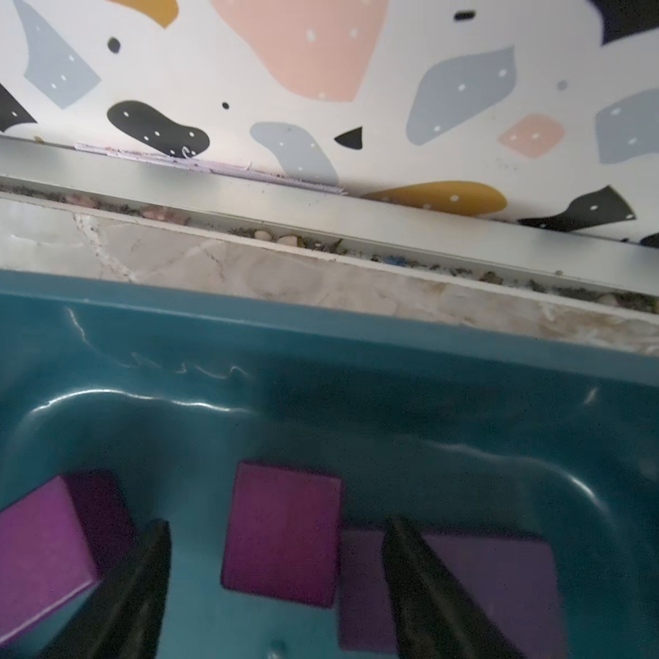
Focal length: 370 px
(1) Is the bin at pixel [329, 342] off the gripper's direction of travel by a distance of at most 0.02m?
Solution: No.
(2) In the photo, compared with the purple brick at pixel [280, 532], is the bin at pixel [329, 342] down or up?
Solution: Up.
